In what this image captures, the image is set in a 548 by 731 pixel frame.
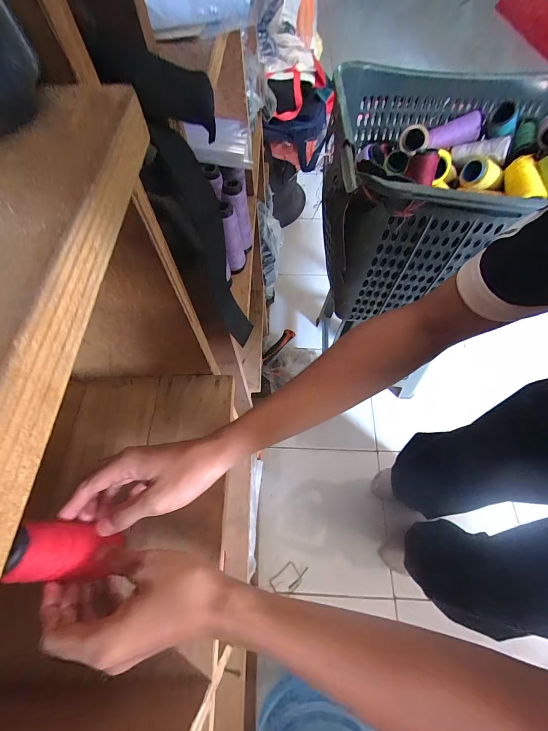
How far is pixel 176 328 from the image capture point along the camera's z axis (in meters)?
0.33

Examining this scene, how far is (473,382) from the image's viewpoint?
93.6cm

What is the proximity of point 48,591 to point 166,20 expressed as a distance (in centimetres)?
49.0

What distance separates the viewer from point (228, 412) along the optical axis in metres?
0.40

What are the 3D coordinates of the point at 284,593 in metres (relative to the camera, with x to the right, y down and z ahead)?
(0.030, 0.637, 0.840)

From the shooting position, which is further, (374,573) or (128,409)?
(374,573)

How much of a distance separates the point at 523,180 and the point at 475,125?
0.539 ft

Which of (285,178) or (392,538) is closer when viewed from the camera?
(392,538)

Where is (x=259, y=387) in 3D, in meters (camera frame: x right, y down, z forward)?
(-0.036, 0.054, 0.761)

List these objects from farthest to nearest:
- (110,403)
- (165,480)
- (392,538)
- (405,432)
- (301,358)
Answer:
(301,358)
(405,432)
(392,538)
(110,403)
(165,480)

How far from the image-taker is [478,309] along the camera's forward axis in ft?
0.88

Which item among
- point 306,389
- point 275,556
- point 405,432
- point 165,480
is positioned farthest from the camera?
point 275,556

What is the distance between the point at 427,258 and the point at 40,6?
1.769 ft

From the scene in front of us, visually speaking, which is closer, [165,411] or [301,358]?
[165,411]

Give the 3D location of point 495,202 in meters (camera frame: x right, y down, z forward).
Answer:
(0.314, -0.230, 0.427)

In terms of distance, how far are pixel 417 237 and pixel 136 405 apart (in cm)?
49.9

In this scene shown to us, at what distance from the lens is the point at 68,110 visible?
5.18 inches

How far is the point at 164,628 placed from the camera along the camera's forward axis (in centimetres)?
21.4

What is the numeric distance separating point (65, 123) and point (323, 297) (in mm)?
1248

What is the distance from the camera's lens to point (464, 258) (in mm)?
517

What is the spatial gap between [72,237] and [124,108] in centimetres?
8.4

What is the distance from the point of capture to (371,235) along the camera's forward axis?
19.57 inches

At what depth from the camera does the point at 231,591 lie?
227mm
